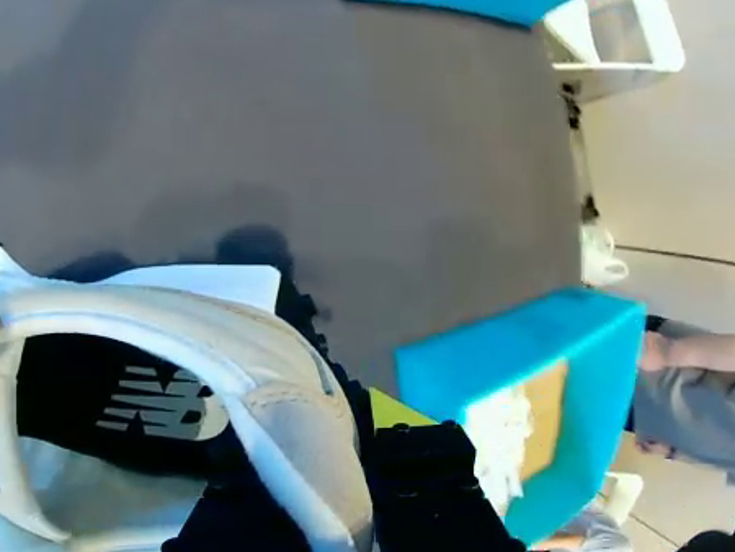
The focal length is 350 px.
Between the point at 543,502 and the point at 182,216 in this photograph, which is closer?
the point at 182,216

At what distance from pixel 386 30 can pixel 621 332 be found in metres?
0.48

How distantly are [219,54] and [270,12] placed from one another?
0.07 meters

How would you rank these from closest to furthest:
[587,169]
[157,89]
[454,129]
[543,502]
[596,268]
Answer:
[157,89] < [454,129] < [543,502] < [596,268] < [587,169]

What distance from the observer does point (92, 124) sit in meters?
0.24

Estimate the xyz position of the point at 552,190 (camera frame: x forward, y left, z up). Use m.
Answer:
(0.428, -0.265, 0.119)

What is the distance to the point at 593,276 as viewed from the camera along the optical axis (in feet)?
4.37

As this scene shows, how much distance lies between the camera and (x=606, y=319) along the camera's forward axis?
1.061 feet

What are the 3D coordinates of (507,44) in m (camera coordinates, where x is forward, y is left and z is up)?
(0.371, -0.201, 0.317)

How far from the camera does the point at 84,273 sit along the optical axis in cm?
25.8

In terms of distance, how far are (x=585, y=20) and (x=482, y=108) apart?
1211 mm

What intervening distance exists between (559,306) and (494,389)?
0.684 feet

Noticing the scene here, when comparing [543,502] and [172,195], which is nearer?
[172,195]

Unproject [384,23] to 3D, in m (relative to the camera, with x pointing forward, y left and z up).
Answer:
(0.315, -0.025, 0.286)

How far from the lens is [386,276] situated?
0.36 m

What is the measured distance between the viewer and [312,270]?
336 millimetres

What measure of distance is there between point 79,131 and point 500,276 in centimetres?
51.3

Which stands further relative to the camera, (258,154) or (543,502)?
(543,502)

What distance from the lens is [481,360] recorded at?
0.32 m

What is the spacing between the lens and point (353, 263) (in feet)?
1.14

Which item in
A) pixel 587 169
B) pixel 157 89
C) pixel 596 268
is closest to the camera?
pixel 157 89

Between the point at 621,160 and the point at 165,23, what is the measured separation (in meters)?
1.68

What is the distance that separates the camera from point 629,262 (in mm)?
1285
